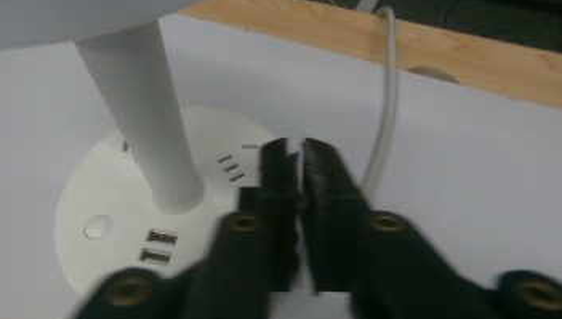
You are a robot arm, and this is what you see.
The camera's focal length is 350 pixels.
### What depth does the camera see the stem at (138, 109) at? Round it.
It's roughly 0.11 m from the lens.

### does point (279, 308) sit further than 0.25 m away from the lens
nope

### How distant is point (412, 233) from the stem at (138, 109)? Round it.
0.08 m or so.

### Could you check which is nearer to the camera, point (412, 233) or point (88, 202)?
That's point (412, 233).

### I'm trying to tell which is farther from the camera, point (8, 58) or point (124, 194).
It's point (8, 58).

### does point (479, 16) sit further than 0.7 m away from the lens
yep

